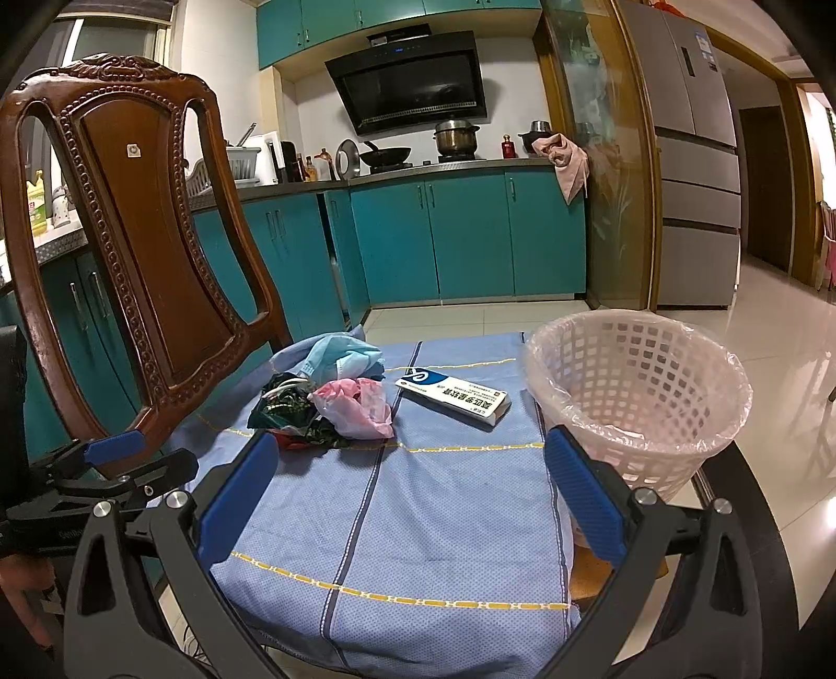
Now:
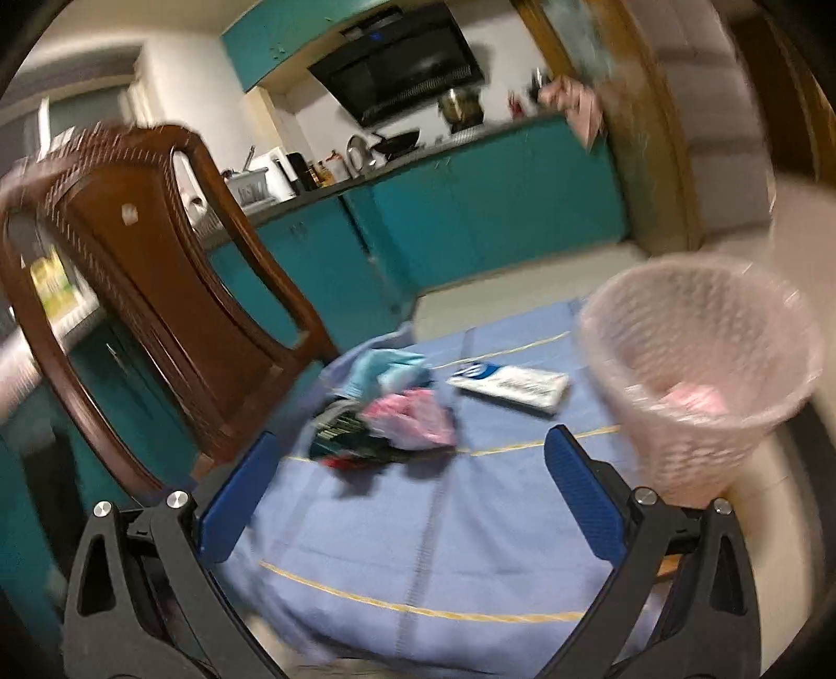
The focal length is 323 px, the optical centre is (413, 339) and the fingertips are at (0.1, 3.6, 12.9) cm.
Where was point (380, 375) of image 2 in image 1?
[337, 359]
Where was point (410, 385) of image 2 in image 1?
[363, 374]
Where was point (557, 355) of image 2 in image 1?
[500, 376]
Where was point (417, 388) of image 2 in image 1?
[369, 379]
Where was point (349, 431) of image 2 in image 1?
[296, 410]
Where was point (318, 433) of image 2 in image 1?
[267, 406]
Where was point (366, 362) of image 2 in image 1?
[325, 345]
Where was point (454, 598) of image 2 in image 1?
[382, 581]
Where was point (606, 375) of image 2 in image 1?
[547, 395]
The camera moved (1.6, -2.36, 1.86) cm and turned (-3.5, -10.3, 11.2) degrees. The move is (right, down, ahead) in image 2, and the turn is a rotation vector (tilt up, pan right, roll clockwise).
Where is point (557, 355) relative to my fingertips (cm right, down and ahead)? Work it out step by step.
Match in image 1: (500, 376)
Lens distortion: small
Without the rotation = (500, 376) rotated by (3.5, 10.3, -11.2) degrees = (569, 333)
Disparity in y = 333 - 355 = -22 px
Pixels from centre = 333 - 339 = -6 px
Depth = (focal length * move down - pixels from centre * move ahead) / disparity = (323 * (-2.36) - (-6) * 1.86) / (-22) = (-762.28 - (-11.16)) / (-22) = -751.12 / (-22) = 34.1 cm
Right of the camera ≈ 16.4 cm
Down from the camera ≈ 1.9 cm
From the fingertips = (right, down, depth) - fingertips = (16.4, 1.9, 34.1) - (0.1, 3.6, 12.9) = (16.3, -1.7, 21.2) cm
If I closed now, would that point be between the fingertips? no
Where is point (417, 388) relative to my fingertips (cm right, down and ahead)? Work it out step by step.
Match in image 1: (369, 379)
Lens distortion: small
Without the rotation = (369, 379) rotated by (3.5, 10.3, -11.2) degrees = (434, 361)
Disparity in y = 361 - 388 = -27 px
Pixels from centre = 361 - 339 = 22 px
Depth = (focal length * move down - pixels from centre * move ahead) / disparity = (323 * (-2.36) - 22 * 1.86) / (-27) = (-762.28 - 40.92) / (-27) = -803.2 / (-27) = 29.7 cm
Right of the camera = (x - centre x) * depth / focal length = (417 - 413) * 29.7 / 323 = 0.4 cm
Down from the camera = (y - centre y) * depth / focal length = (388 - 339) * 29.7 / 323 = 4.5 cm
From the fingertips = (right, down, depth) - fingertips = (0.4, 4.5, 29.7) - (0.1, 3.6, 12.9) = (0.3, 0.9, 16.8) cm
If I closed now, would that point be between the fingertips? no
